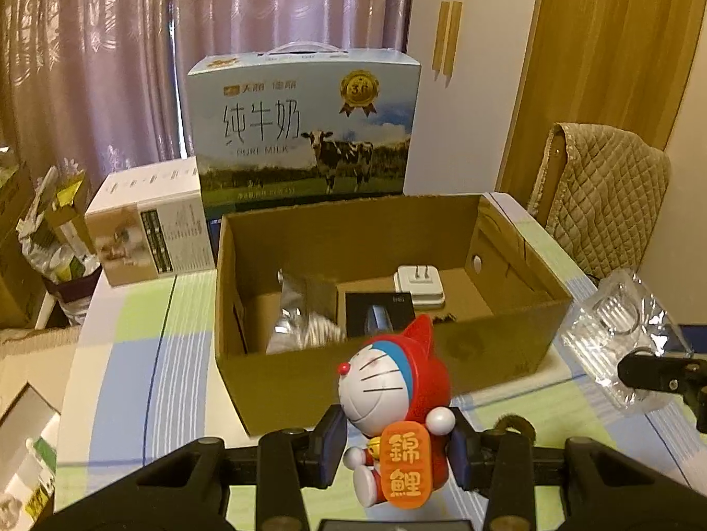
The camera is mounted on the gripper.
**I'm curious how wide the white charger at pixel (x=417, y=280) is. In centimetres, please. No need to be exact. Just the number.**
6

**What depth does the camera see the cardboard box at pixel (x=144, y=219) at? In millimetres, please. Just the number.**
428

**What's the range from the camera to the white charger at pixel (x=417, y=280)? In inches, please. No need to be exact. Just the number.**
20

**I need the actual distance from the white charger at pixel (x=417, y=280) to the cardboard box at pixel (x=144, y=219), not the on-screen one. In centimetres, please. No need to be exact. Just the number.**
38

